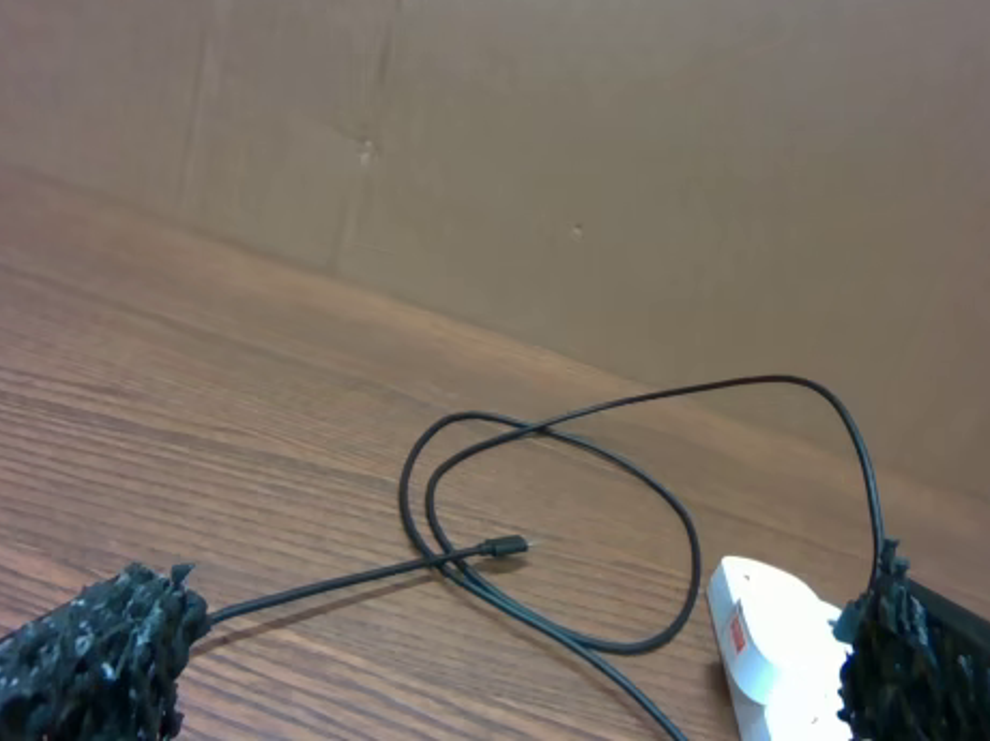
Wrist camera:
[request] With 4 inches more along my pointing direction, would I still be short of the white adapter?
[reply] Yep.
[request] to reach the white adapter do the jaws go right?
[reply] Yep.
